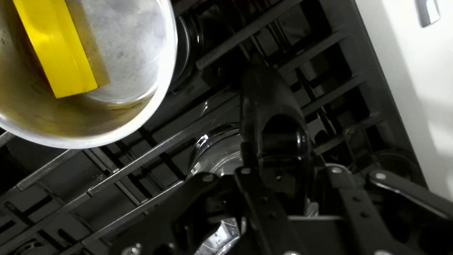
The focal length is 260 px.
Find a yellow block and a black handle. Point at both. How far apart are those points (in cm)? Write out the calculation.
Yellow block: pixel (58, 46), depth: about 21.6 cm
Black handle: pixel (263, 92), depth: about 18.2 cm
Difference across the image: about 17.1 cm
Depth difference = 21.6 - 18.2 = 3.4 cm
Straight-line distance = sqrt(difference across the image^2 + depth difference^2) = sqrt(17.1^2 + 3.4^2) = 17.4 cm
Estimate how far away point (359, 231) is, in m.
0.08
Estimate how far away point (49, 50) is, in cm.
21.5
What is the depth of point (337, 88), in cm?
26.7
